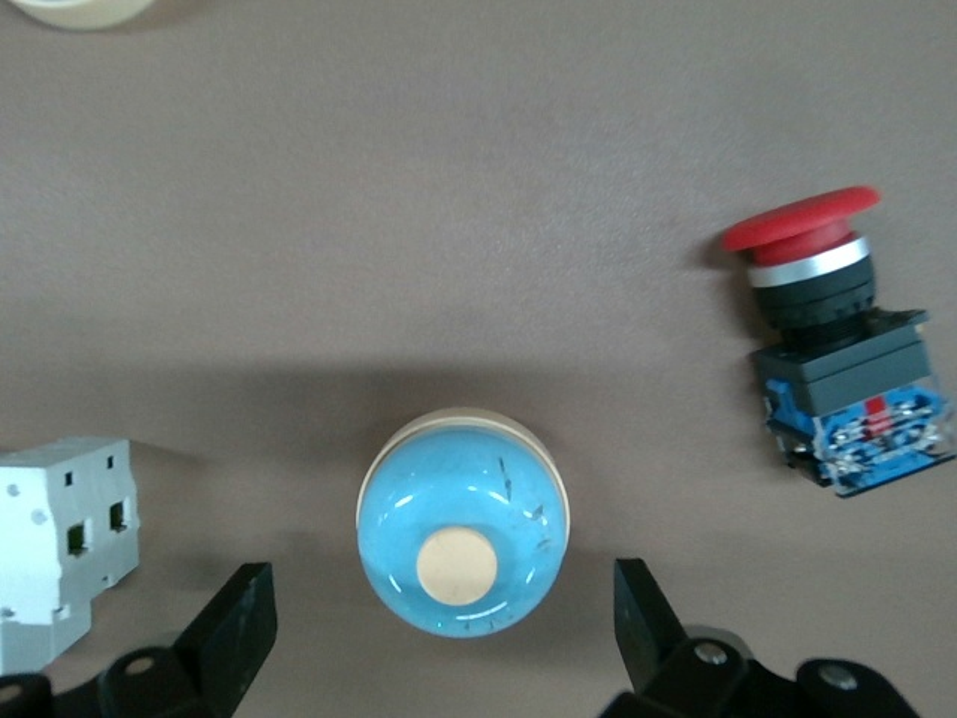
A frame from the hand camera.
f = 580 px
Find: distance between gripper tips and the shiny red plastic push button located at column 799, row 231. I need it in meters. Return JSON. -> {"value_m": 0.130}
